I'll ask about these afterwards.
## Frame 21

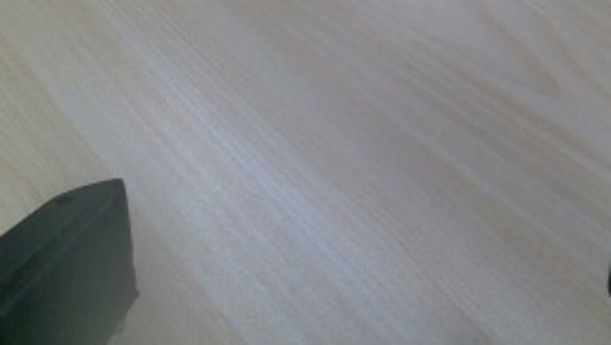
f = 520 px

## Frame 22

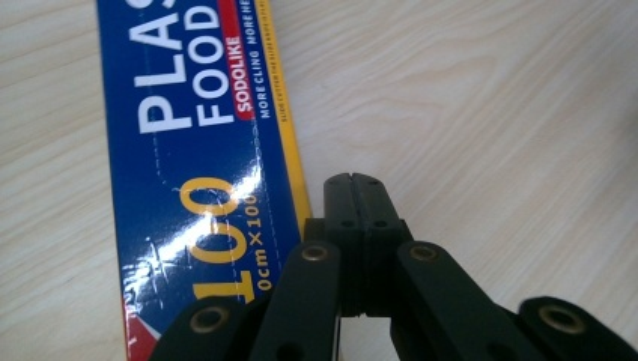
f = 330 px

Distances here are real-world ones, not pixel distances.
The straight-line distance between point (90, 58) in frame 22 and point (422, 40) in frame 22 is 6.6 inches.
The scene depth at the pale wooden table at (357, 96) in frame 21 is 6.9 inches.
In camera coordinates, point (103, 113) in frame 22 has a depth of 5.4 inches.
